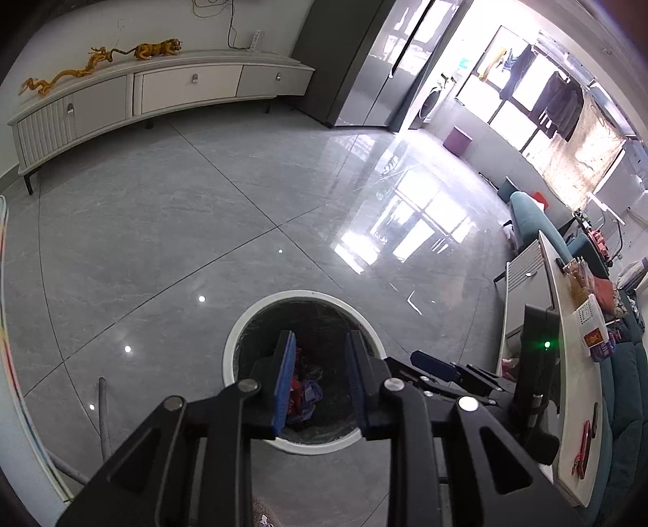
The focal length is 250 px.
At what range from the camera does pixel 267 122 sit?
1.305 metres

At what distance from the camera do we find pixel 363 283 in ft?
2.707

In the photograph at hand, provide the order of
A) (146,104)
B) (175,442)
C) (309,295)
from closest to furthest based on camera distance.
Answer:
(175,442), (309,295), (146,104)

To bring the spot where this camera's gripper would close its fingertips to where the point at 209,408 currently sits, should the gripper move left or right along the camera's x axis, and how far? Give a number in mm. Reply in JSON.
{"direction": "left", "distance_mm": 39}

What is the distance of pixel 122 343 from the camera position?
44.0cm

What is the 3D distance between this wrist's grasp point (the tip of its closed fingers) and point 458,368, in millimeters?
176

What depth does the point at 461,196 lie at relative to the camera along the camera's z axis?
5.963 feet

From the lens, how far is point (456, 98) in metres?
2.530

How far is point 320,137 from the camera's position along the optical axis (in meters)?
1.409

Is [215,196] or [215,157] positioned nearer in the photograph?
[215,196]

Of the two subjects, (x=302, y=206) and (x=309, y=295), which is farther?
(x=302, y=206)

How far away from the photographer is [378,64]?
3.953 feet

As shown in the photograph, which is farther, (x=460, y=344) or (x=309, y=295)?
(x=460, y=344)

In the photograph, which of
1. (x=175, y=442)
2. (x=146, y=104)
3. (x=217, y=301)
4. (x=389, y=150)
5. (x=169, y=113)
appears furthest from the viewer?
(x=389, y=150)

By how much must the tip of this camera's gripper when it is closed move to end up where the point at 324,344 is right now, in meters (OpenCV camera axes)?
(0.008, 0.105, 0.343)

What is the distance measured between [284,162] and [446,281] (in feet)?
3.048

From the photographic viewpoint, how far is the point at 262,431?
67 millimetres

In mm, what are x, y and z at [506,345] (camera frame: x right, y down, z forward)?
(708, 276, 727)

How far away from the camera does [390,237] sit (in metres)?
1.035

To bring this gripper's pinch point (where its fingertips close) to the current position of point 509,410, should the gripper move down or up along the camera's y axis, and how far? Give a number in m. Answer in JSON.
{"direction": "down", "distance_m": 0.059}

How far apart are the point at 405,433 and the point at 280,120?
1708 mm

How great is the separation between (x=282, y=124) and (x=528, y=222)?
183.2 cm

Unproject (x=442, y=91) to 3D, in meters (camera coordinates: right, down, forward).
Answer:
(1.594, -2.382, 2.328)

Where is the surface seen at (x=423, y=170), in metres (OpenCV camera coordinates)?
(0.825, -0.821, 1.757)

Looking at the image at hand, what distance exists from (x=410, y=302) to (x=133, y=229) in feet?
3.212

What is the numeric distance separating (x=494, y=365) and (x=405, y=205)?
0.931 metres

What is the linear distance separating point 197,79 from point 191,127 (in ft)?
0.913
